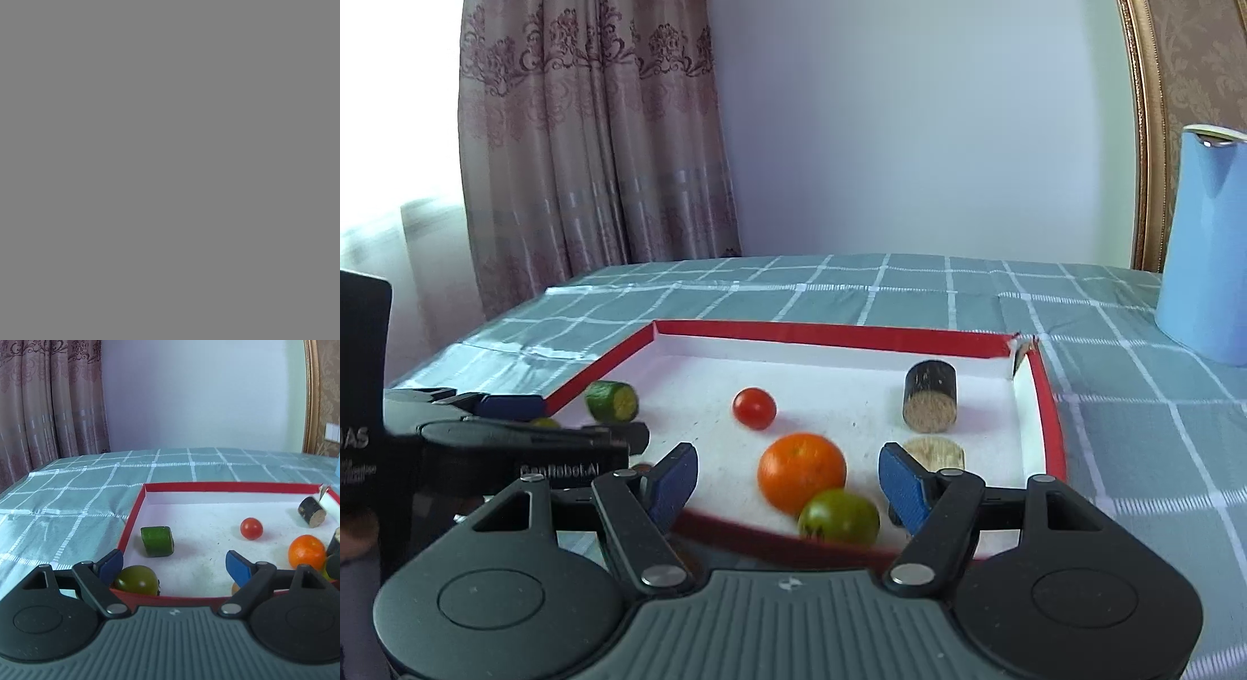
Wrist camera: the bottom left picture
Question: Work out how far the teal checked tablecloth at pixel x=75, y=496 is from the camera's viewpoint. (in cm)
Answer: Roughly 33.4 centimeters from the viewpoint.

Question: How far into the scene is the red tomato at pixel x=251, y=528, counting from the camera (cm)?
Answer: It's about 20.7 centimeters away.

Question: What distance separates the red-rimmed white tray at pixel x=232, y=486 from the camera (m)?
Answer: Approximately 0.280 meters.

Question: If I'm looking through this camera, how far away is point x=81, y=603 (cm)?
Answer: Looks like 6.0 centimeters.

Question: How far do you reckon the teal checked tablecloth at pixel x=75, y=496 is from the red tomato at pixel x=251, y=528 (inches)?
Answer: Around 11.8 inches.

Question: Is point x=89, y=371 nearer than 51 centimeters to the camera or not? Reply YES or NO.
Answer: NO.

